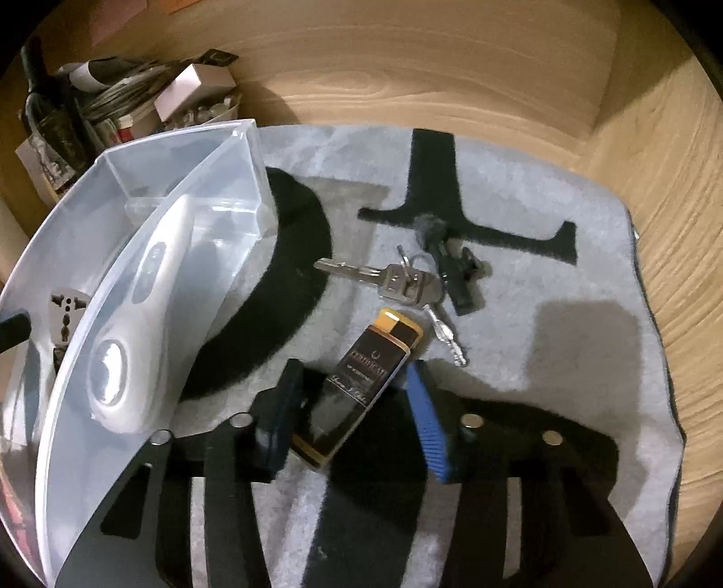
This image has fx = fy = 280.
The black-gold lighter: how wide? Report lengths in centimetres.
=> 2.2
